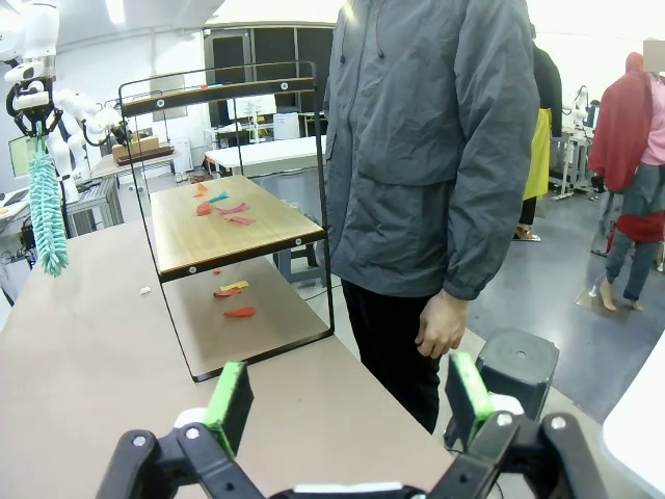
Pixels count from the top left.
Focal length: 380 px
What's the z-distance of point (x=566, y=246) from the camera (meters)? 2.587 m.
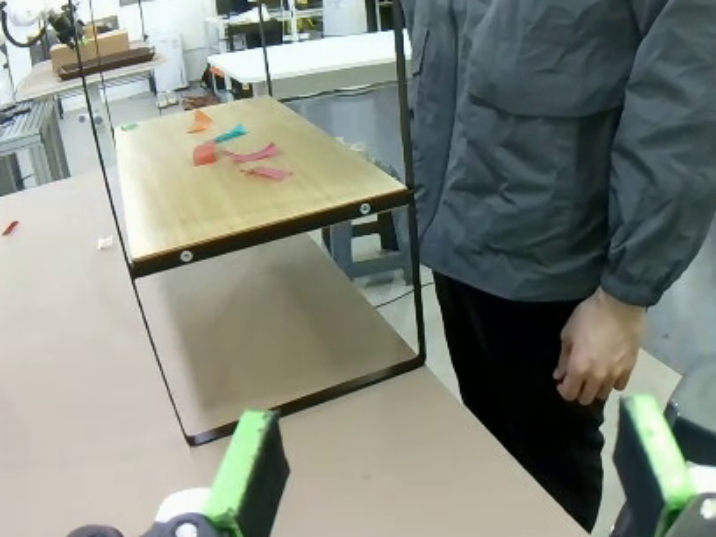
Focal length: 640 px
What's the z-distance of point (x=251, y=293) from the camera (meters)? 0.671 m.
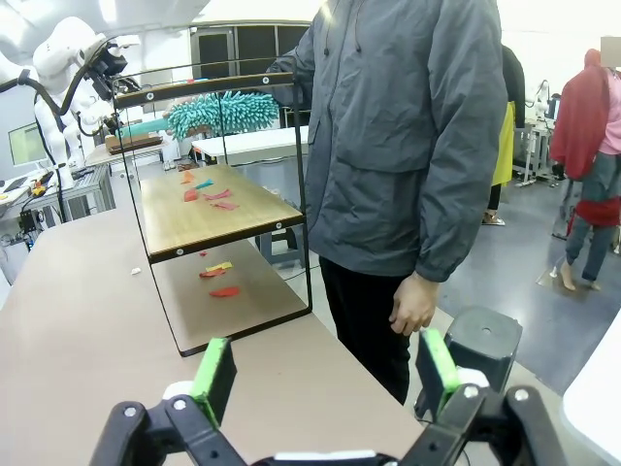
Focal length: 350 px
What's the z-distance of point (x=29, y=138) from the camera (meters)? 2.281 m.
